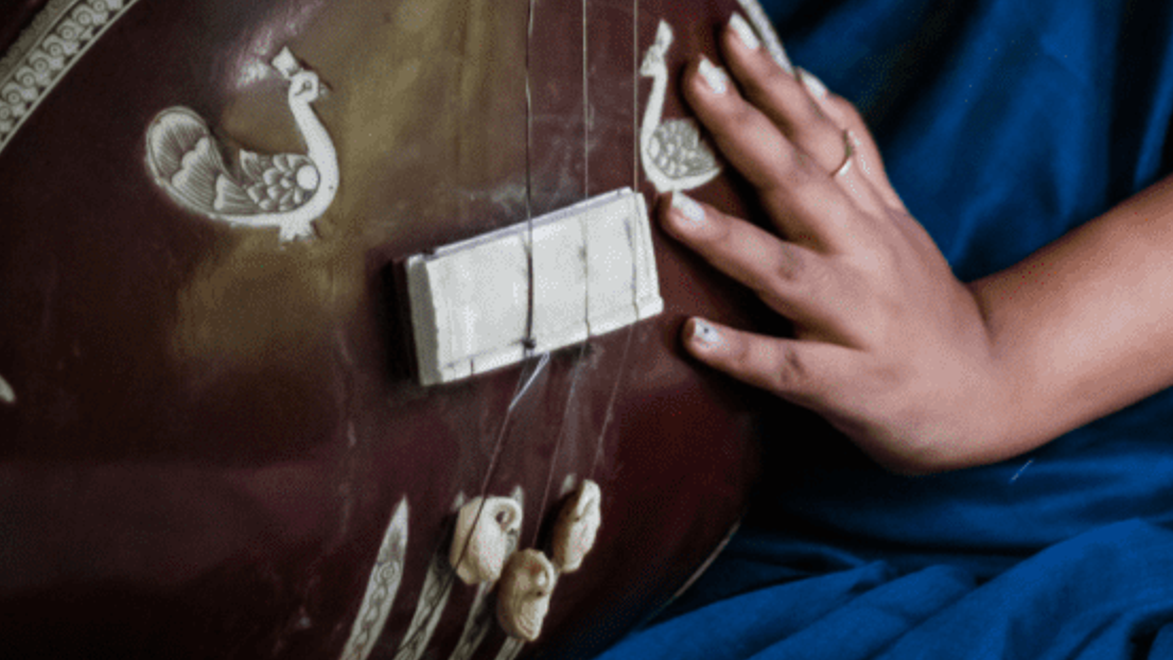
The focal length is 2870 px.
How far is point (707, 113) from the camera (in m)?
1.050
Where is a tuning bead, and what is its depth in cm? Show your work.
Position in the image: (575, 527)
Edges: (561, 574), (590, 480)
Span in the image = √((590 - 561)² + (574 - 480)²) = 98 px
Real span ≈ 3.4 cm
Distance = focal length · real span / span in the image = 2870 · 3.4 / 98 = 99.6 cm
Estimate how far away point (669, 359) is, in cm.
103.8
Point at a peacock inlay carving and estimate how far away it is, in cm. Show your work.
Position in the image: (247, 170)
Edges: (147, 166), (338, 162)
Span in the image = √((338 - 147)² + (166 - 162)²) = 191 px
Real span ≈ 6.3 cm
Distance = focal length · real span / span in the image = 2870 · 6.3 / 191 = 94.7 cm
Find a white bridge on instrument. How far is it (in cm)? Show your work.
Position in the image: (533, 287)
Edges: (414, 332), (652, 242)
Span in the image = √((652 - 414)² + (332 - 242)²) = 254 px
Real span ≈ 8.7 cm
Distance = focal length · real span / span in the image = 2870 · 8.7 / 254 = 98.3 cm
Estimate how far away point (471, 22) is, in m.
0.996
